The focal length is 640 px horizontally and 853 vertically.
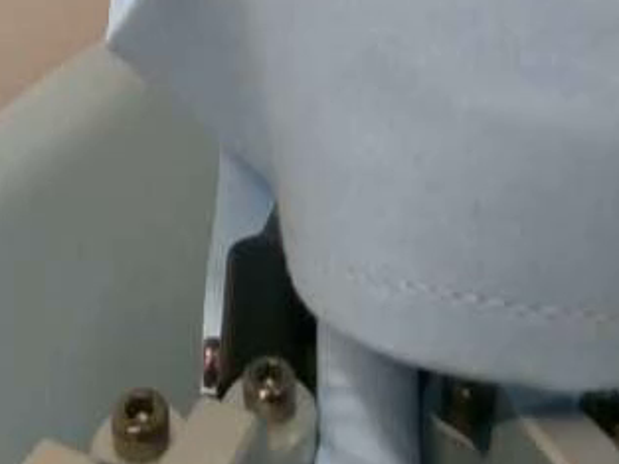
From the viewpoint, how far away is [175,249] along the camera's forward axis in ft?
2.355

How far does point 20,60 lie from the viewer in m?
0.670

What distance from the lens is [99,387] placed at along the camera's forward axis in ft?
2.029

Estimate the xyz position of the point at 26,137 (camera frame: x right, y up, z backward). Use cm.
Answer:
(-27.6, 7.0, -60.3)

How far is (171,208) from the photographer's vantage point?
0.718 metres

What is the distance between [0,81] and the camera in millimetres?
658

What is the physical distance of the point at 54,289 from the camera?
0.590 meters

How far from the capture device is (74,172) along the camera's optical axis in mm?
620

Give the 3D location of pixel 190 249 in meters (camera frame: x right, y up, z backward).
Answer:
(-0.138, -0.015, -0.730)

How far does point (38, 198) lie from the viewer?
586 millimetres

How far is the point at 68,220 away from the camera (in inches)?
24.01
